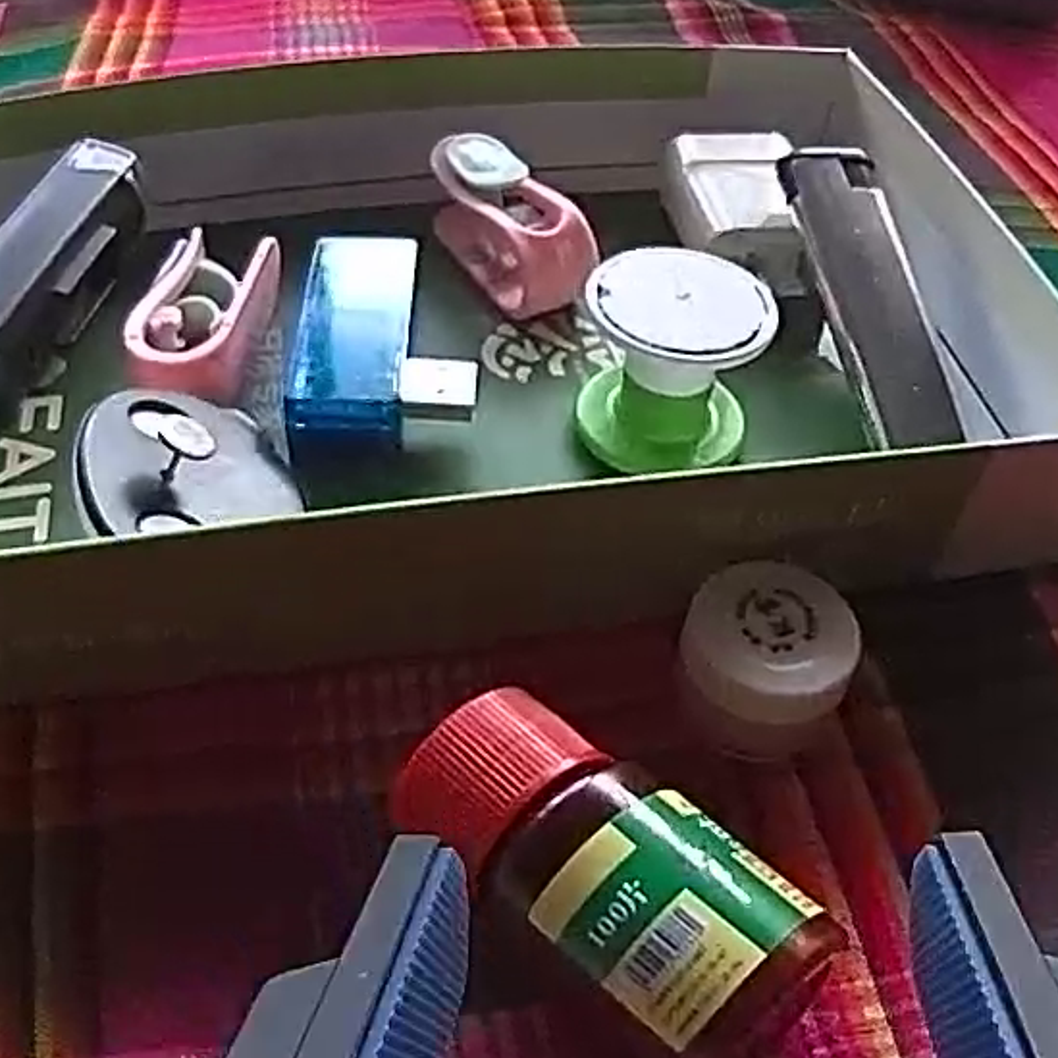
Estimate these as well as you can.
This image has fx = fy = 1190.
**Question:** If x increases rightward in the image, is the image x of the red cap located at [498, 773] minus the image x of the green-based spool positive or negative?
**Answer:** Negative

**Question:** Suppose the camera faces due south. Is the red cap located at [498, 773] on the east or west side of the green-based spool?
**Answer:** East

